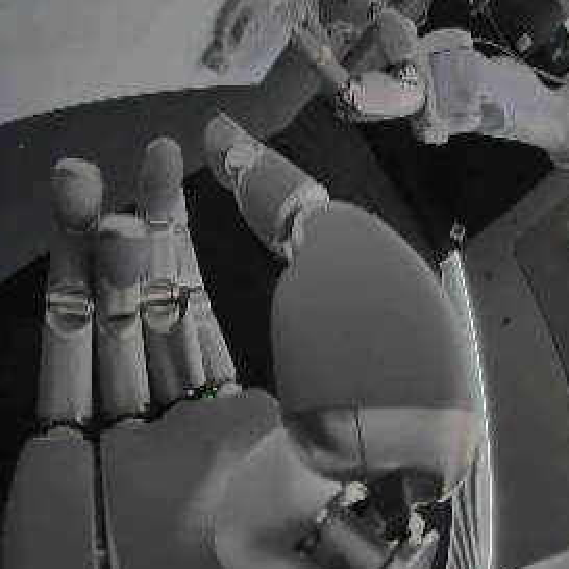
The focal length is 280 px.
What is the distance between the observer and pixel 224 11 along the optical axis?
0.589 feet

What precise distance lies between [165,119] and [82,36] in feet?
0.510

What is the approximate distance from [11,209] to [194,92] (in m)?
0.205

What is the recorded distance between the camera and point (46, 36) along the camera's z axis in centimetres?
8.4

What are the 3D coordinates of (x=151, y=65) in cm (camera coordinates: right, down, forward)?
(-10.0, -13.3, 16.9)

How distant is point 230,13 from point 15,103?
170mm

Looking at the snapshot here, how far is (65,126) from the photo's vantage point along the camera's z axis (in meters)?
0.147

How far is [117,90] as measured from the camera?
0.160 meters

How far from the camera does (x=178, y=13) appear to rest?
14.7 centimetres

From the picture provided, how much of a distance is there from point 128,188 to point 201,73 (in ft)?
0.494

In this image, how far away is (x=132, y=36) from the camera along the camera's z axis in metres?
0.133

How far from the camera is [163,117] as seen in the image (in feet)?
0.813

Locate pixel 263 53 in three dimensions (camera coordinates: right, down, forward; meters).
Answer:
(-0.020, -0.230, 0.299)

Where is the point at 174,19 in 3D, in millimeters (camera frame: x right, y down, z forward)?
(-75, -149, 149)

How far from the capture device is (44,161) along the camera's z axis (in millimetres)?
153

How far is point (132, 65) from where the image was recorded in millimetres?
153

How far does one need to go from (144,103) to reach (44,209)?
126 millimetres
